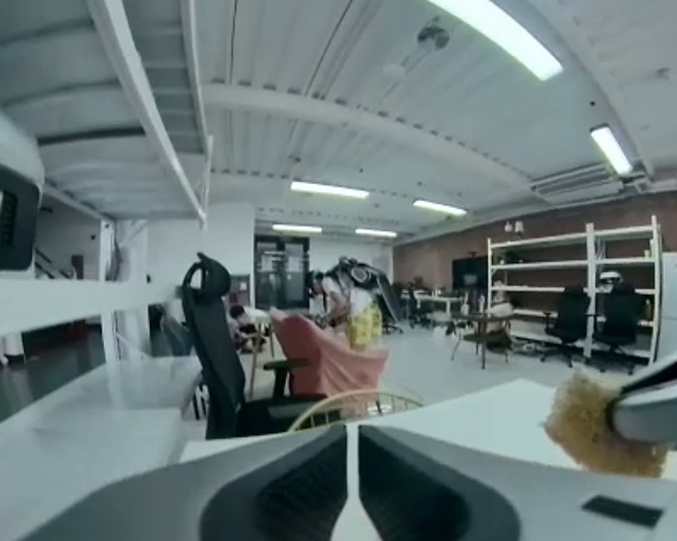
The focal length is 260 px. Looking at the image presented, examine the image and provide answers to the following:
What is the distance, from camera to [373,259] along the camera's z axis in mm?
5750

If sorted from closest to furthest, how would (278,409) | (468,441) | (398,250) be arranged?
(468,441) → (278,409) → (398,250)

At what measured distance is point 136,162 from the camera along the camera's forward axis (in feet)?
2.271

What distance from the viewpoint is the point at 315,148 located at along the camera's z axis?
3.377 m

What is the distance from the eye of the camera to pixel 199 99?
0.992m

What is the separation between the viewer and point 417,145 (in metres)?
2.907

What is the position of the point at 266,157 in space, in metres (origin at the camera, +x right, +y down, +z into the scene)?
(-1.040, -1.640, 3.573)

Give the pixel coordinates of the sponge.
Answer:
(592,424)

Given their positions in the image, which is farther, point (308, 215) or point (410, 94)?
point (308, 215)

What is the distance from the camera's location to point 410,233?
232.82 inches

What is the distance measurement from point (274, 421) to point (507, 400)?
0.642 m

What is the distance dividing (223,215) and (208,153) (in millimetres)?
3648

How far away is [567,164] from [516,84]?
6.835ft

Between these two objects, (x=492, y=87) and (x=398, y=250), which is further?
(x=398, y=250)

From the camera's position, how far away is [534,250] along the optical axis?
13.540 ft

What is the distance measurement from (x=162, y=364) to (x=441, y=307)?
5208 mm

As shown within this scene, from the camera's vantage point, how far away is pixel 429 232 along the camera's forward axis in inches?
222.72

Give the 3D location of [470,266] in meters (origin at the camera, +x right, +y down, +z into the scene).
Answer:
(2.762, -0.134, 5.041)
